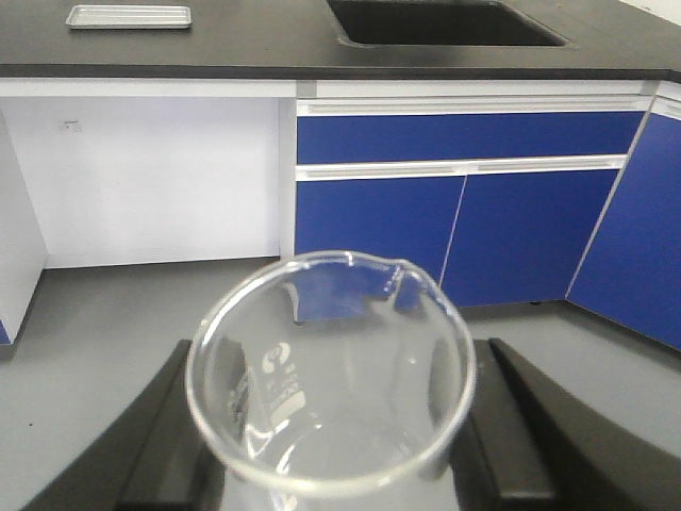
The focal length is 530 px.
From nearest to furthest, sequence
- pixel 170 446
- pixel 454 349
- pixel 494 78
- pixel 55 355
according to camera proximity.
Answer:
pixel 170 446, pixel 454 349, pixel 494 78, pixel 55 355

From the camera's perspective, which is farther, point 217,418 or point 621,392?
point 621,392

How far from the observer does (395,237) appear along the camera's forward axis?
126.3 cm

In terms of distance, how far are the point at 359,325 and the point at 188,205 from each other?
146.5 cm

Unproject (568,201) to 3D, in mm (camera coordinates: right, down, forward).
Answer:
(559, -89, 1300)

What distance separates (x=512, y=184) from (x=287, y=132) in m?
0.535

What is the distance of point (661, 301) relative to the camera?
53.40 inches

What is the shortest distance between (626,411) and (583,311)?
13.68 inches

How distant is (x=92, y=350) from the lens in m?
1.367

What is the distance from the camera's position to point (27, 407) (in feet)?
4.013

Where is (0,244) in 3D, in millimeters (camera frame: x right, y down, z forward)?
(-794, 15, 1240)

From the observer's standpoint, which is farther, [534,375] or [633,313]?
[633,313]

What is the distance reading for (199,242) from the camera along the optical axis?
1.601 m

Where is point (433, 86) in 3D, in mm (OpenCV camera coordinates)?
(183, -299, 1044)

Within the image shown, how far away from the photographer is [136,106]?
132.4 cm

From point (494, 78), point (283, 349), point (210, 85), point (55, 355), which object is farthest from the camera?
point (55, 355)

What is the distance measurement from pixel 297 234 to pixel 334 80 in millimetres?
369

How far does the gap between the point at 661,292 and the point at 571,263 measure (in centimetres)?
21.7

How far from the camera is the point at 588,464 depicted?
0.071 meters

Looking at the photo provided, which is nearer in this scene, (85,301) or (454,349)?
(454,349)

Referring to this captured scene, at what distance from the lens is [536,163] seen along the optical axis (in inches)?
47.84

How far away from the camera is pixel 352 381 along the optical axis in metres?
0.130

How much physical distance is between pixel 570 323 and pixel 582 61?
788 millimetres
